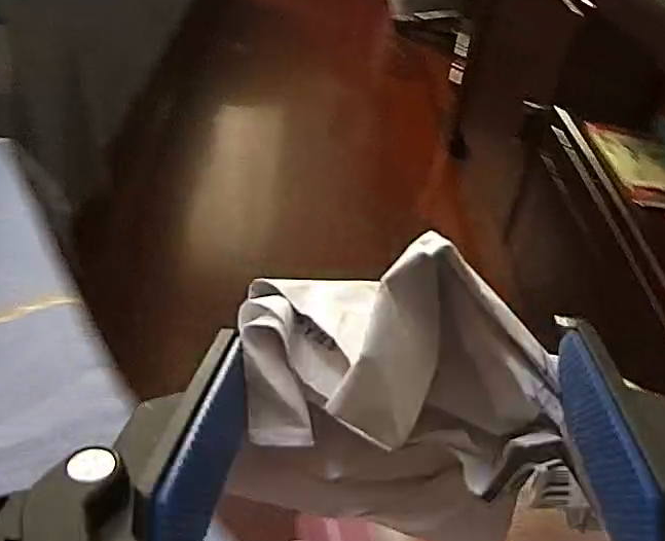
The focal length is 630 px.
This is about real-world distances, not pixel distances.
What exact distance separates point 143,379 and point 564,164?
66.4 centimetres

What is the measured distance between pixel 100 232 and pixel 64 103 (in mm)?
381

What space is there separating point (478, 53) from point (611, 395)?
126.7 centimetres

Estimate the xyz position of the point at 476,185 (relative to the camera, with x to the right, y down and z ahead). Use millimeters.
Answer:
(285, -167, 1228)

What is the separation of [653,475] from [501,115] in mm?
1093

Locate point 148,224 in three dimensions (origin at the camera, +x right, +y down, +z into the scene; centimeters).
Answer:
(-32.9, -7.4, 109.7)

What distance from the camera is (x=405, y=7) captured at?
1.92 meters

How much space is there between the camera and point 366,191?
4.214 ft

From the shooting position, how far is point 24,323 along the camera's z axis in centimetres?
27.2

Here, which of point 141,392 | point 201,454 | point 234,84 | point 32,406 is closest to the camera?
point 201,454

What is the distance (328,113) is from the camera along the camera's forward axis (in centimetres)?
149.3

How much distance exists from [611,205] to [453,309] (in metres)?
0.66

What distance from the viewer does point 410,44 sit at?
188.9 centimetres

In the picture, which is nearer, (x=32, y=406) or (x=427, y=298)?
(x=427, y=298)

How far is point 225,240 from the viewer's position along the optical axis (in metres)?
1.11

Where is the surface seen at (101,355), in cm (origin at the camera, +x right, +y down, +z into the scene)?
(-10.3, 4.0, 26.9)

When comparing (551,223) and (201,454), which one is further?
(551,223)

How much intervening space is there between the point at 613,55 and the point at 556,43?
10.1 cm

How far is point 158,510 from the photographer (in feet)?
0.24

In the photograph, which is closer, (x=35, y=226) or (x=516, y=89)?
(x=35, y=226)

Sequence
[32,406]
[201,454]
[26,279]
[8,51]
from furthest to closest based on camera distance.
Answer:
[8,51] → [26,279] → [32,406] → [201,454]

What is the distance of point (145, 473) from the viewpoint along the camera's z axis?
0.08 meters

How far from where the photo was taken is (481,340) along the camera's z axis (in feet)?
0.42
